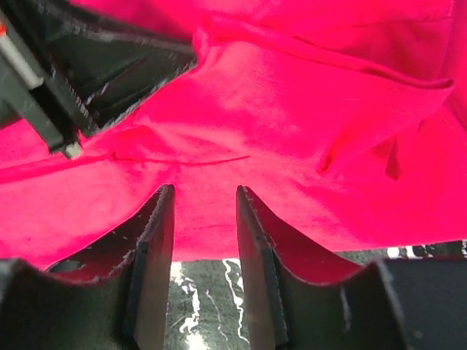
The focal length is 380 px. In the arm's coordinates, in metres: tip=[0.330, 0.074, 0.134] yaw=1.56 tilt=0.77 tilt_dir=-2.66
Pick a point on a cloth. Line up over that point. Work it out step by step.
Cloth: pixel (335, 97)
Going straight down, the gripper lands at: (272, 145)
Gap right in the image ≈ 0.038 m
Gap up in the image ≈ 0.031 m
Image right, in the arm's axes = (cos(yaw), sin(yaw)) = (cos(1.56), sin(1.56)) = (0.011, 1.000)
Image up, in the arm's axes = (-sin(yaw), cos(yaw)) = (-1.000, 0.011)
Move = gap right * image right + gap up * image up = 0.038 * (0.011, 1.000) + 0.031 * (-1.000, 0.011) = (-0.031, 0.038) m
Target = tip + move = (0.330, 0.074) + (-0.031, 0.038) = (0.299, 0.112) m
Distance to move = sqrt((-0.031)^2 + 0.038^2) = 0.049 m
Lined up already (within 0.02 m)? 0.049 >= 0.02, so no
